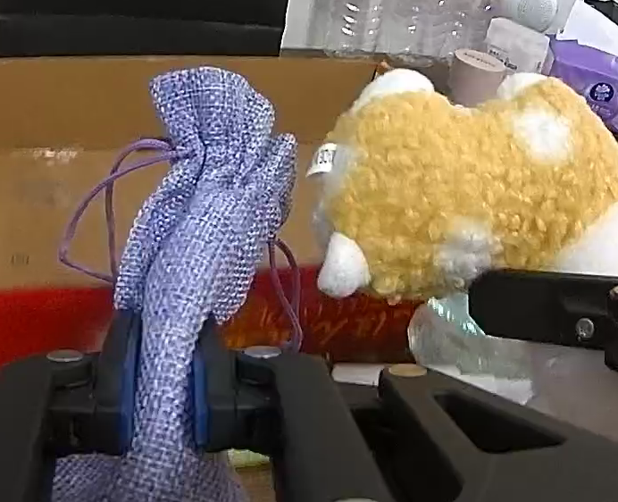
The distance between the camera and pixel (336, 36) comes out to 70 centimeters.
The distance from the camera to pixel (21, 168) is 42 centimeters.
In camera coordinates, pixel (438, 20) has a depth of 70 centimeters.
From the lens, pixel (4, 15) is about 49 centimeters away.
Pixel (21, 168) and pixel (438, 20) sit about 49 centimeters from each other.
The camera sees pixel (238, 3) at a depth of 54 centimeters.
Measured from the camera, the farther of pixel (12, 39) and pixel (154, 449) is pixel (12, 39).
